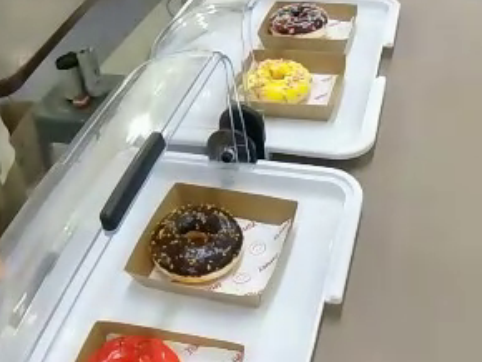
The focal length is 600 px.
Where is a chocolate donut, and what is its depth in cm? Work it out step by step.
Position in the image: (196, 246)
Opposite edges: (150, 244), (241, 244)
Span in pixels = 241 − 150 = 91 px
True span ≈ 9.1 cm
Distance from the camera = focal length × true span / span in pixels = 600 × 9.1 / 91 = 60.0 cm
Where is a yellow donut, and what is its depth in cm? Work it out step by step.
Position in the image: (278, 80)
Opposite edges: (246, 82), (311, 82)
Span in pixels = 311 − 246 = 65 px
True span ≈ 8.6 cm
Distance from the camera = focal length × true span / span in pixels = 600 × 8.6 / 65 = 79.4 cm
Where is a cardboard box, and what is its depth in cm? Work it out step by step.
Position in the image: (270, 215)
Opposite edges: (145, 230), (284, 256)
Span in pixels = √((284 − 145)² + (256 − 230)²) = 141 px
True span ≈ 14.2 cm
Distance from the camera = focal length × true span / span in pixels = 600 × 14.2 / 141 = 60.4 cm
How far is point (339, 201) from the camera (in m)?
0.643
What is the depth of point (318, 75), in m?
0.843
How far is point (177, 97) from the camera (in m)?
0.485
